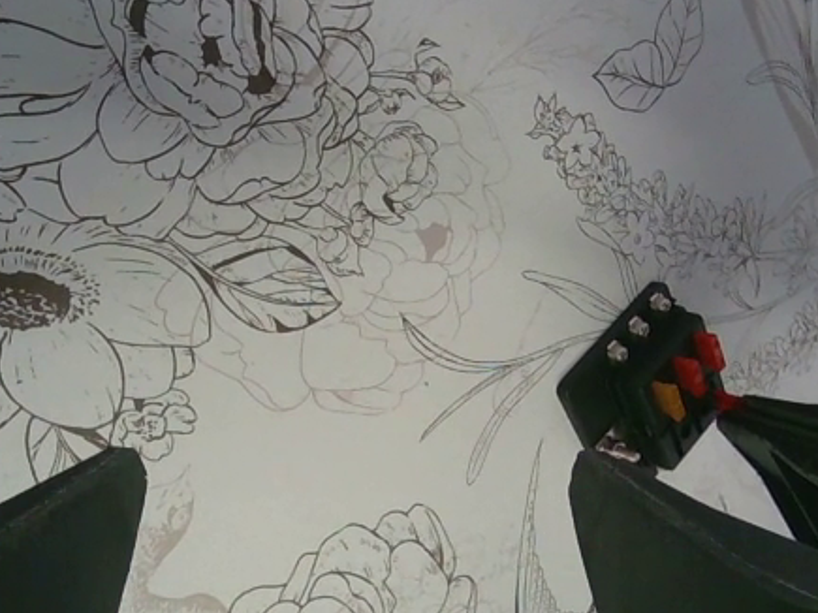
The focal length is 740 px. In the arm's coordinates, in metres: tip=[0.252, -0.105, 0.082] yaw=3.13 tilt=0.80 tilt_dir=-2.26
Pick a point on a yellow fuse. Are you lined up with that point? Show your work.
Yellow fuse: pixel (670, 401)
Spot straight below the gripper: (194, 371)
Gap right in the image ≈ 0.192 m
Gap up in the image ≈ -0.037 m
Image right, in the arm's axes = (cos(yaw), sin(yaw)) = (cos(3.13), sin(3.13)) = (-1.000, 0.012)
Image up, in the arm's axes = (-sin(yaw), cos(yaw)) = (-0.012, -1.000)
Move = gap right × image right + gap up × image up = 0.192 × (-1.000, 0.012) + (-0.037) × (-0.012, -1.000) = (-0.192, 0.039) m
Target = tip + move = (0.252, -0.105) + (-0.192, 0.039) = (0.060, -0.066) m
Distance to move = √((-0.192)² + 0.039²) = 0.196 m
Lined up (within 0.02 m)? 0.196 ≥ 0.02, so no
